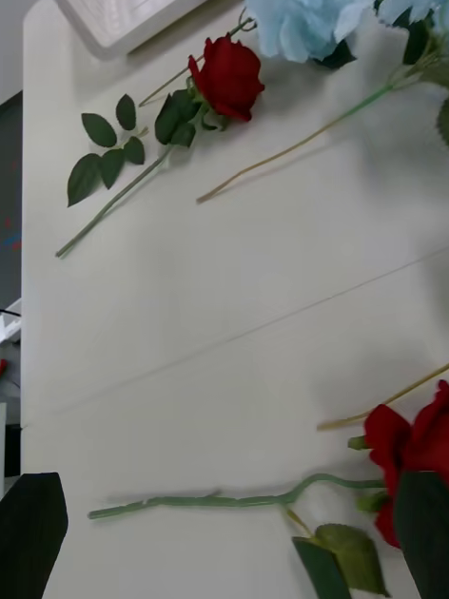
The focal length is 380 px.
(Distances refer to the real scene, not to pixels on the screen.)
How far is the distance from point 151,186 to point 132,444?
0.913 ft

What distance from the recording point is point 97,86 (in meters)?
0.56

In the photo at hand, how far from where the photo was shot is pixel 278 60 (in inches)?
16.66

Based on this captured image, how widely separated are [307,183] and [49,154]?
0.41 m

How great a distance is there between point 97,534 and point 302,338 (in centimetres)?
23.3

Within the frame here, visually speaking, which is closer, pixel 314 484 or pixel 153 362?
pixel 314 484

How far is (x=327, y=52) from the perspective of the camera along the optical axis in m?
0.36

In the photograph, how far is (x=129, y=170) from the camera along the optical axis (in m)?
0.46

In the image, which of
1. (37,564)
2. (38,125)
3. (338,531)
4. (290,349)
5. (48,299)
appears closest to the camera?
(37,564)

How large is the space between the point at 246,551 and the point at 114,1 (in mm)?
790

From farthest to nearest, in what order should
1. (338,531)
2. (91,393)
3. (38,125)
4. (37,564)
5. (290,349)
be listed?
(38,125) > (91,393) > (290,349) > (338,531) > (37,564)

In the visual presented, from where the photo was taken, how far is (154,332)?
1.165ft

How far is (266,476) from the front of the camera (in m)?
0.27

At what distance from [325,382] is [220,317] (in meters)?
0.11

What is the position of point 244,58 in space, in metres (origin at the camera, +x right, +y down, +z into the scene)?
(0.020, -0.242, 0.372)

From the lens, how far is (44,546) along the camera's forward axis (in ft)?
0.29

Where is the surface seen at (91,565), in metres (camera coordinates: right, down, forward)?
(-0.107, 0.215, 0.298)

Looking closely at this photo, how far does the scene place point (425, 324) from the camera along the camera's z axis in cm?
26.4

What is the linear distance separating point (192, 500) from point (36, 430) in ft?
0.61

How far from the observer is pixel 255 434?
28.3cm

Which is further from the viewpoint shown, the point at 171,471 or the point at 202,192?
the point at 202,192

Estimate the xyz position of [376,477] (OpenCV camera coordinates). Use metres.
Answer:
(0.099, 0.116, 0.243)
